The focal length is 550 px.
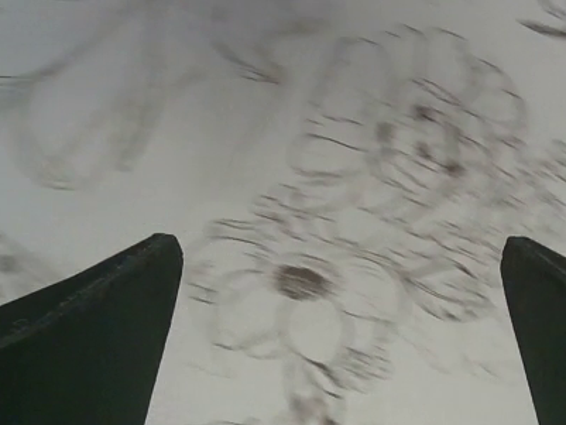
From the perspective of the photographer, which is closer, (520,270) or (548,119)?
(520,270)

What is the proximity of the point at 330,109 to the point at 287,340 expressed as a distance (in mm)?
104

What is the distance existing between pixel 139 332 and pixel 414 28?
178 millimetres

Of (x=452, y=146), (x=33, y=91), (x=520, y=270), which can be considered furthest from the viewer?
(x=452, y=146)

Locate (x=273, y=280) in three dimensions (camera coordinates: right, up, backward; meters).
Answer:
(-0.004, -0.029, -0.245)

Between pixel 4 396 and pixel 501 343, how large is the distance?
0.233 meters

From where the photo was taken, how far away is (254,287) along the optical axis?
24.5 cm

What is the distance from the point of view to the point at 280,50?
233 millimetres

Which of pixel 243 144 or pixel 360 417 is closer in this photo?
pixel 243 144

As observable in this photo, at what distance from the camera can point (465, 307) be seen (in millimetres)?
257

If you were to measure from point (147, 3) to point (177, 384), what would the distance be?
0.523 feet

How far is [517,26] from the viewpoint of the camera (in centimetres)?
24.3

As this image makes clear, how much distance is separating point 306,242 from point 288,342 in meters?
0.045

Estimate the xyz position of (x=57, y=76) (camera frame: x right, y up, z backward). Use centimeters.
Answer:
(-8.9, 5.4, -22.6)

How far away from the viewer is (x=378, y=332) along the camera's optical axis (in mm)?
254

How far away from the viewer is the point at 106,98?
0.229 m

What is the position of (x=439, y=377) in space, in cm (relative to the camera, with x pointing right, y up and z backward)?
(7.5, -7.9, -26.0)

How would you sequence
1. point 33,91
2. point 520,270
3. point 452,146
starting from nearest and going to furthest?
point 520,270
point 33,91
point 452,146

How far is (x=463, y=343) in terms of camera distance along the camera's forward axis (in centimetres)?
25.9

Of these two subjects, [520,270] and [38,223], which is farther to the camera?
[38,223]

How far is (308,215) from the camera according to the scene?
0.799 feet

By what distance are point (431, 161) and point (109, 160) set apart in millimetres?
138

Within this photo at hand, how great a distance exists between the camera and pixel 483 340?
0.260 meters
